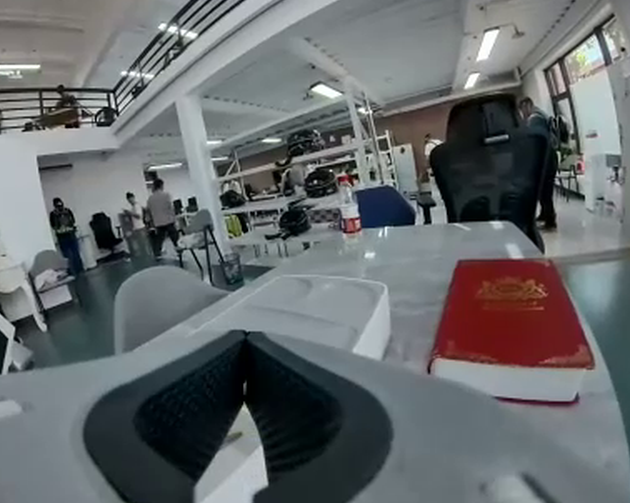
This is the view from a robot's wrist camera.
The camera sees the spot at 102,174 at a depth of 3.9 m.
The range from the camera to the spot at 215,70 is 2.2 m.
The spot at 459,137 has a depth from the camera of 0.9 m.
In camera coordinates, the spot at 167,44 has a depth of 2.6 m.
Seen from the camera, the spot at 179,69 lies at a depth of 2.3 m.
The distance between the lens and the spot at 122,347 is 0.5 m.
